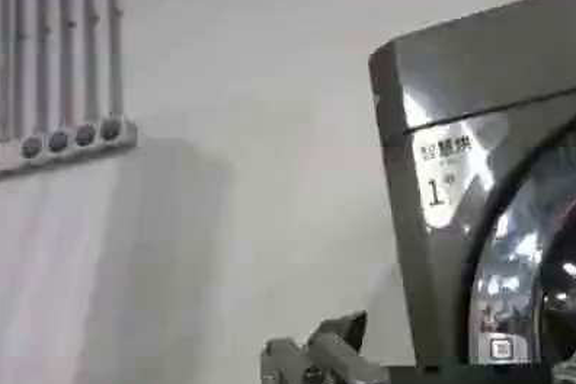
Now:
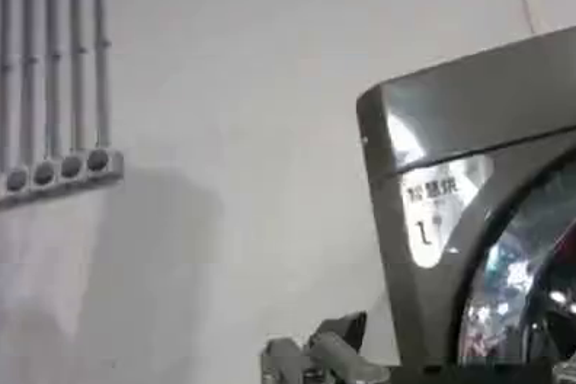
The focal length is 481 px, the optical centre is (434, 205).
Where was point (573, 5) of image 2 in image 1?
out of view
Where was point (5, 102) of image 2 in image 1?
[20, 70]
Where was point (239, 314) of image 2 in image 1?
[249, 284]
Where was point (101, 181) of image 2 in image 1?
[114, 149]
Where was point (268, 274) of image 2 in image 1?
[279, 244]
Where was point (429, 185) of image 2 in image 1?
[442, 143]
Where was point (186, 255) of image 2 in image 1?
[198, 224]
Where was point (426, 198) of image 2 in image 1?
[439, 157]
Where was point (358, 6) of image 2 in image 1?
out of view
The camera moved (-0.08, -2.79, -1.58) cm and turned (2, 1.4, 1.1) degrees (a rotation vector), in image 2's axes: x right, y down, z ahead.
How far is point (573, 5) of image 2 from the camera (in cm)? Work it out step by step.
Same point in image 1: out of view, so can't triangulate
Depth ≈ 143.7 cm
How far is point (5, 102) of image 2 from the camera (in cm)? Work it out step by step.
Same point in image 1: (20, 70)
Lens distortion: small
Corrected for the turn = (20, 70) rotated by (-2, -1.4, -1.1) degrees = (1, 93)
Disparity in y = 93 - 102 = -9 px, too small to triangulate
Depth ≈ 169.8 cm
